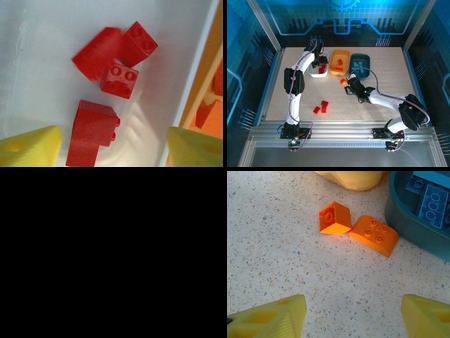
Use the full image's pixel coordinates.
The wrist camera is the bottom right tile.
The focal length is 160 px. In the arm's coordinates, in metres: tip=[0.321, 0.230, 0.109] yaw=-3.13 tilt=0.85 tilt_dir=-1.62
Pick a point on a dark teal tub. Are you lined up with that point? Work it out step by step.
Dark teal tub: at (430, 235)
Going straight down, the gripper lands at: (347, 305)
Offset right in the picture ≈ 0.085 m
Offset up in the picture ≈ 0.067 m
Picture right, in the arm's axes = (cos(yaw), sin(yaw)) = (cos(-3.13), sin(-3.13)) = (-1.000, -0.012)
Picture up, in the arm's axes = (-sin(yaw), cos(yaw)) = (0.012, -1.000)
Move = offset right × picture right + offset up × picture up = 0.085 × (-1.000, -0.012) + 0.067 × (0.012, -1.000) = (-0.084, -0.068) m
Goal = tip + move = (0.321, 0.230) + (-0.084, -0.068) = (0.237, 0.162) m
Distance to move = √((-0.084)² + (-0.068)²) = 0.108 m
Lined up (within 0.02 m)? 0.108 ≥ 0.02, so no
